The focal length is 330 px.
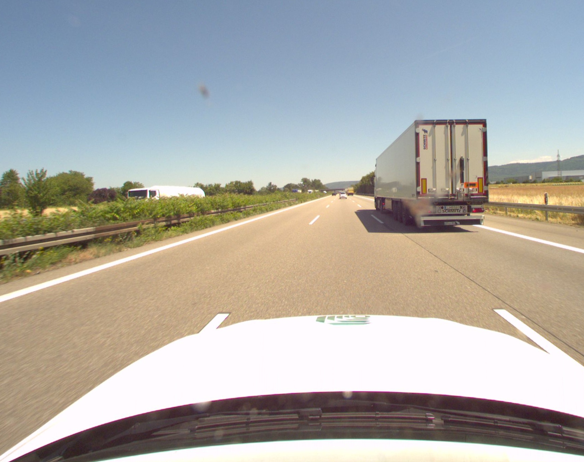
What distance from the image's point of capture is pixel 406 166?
1283cm

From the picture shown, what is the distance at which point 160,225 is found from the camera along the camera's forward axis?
505 inches

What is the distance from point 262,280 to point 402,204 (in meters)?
10.4

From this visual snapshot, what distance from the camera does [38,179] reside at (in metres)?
36.6

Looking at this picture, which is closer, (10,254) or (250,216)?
(10,254)

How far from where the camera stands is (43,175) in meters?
37.1

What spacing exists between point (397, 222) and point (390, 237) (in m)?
5.37

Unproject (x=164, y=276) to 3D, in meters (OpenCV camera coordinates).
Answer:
(-2.30, 0.79, 6.74)

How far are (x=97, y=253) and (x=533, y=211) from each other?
2145 cm

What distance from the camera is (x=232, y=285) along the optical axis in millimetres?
5866

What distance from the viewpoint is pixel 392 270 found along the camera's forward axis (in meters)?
6.22

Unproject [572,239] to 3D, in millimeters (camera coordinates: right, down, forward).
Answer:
(8194, 302, 8789)

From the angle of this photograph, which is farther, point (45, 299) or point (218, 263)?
point (218, 263)

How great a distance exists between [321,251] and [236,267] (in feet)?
7.92

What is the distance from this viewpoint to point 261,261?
7.77 meters

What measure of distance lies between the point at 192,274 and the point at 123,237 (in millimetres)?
4662

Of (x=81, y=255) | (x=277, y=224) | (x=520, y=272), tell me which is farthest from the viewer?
(x=277, y=224)

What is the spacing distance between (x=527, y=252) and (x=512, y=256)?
2.31ft

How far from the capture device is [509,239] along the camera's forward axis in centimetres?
937

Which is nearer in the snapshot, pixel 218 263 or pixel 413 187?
pixel 218 263

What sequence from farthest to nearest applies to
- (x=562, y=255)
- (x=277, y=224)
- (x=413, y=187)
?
1. (x=277, y=224)
2. (x=413, y=187)
3. (x=562, y=255)

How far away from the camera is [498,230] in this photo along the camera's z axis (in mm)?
11676

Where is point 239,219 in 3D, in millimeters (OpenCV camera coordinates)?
(-2944, -725, 20207)
